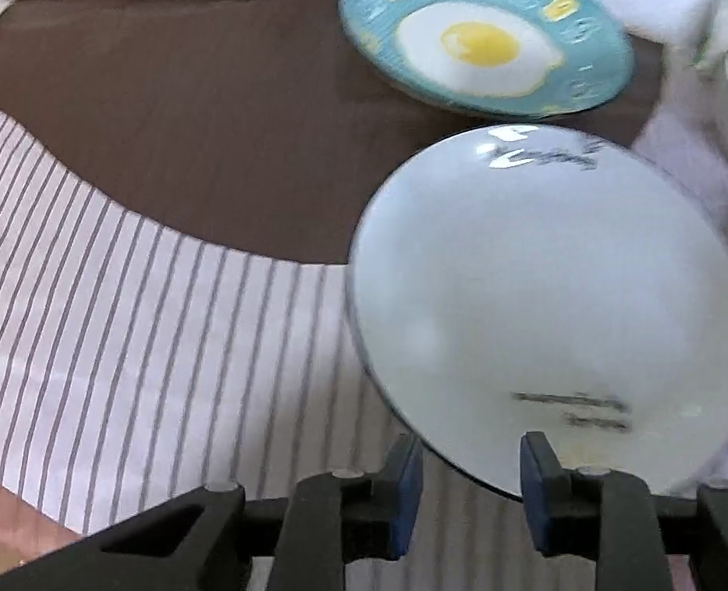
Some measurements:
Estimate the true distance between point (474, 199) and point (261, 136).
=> Approximately 12.9 cm.
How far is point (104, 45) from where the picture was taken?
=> 36.2 cm.
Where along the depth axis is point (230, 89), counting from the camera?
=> Depth: 34.3 cm.
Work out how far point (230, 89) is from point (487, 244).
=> Somewhere around 18.8 cm.
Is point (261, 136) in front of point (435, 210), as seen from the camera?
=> nope
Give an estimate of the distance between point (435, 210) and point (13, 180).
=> I'd say 25.5 cm.
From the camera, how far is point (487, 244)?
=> 28.7 cm from the camera.
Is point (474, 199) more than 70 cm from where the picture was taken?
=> nope
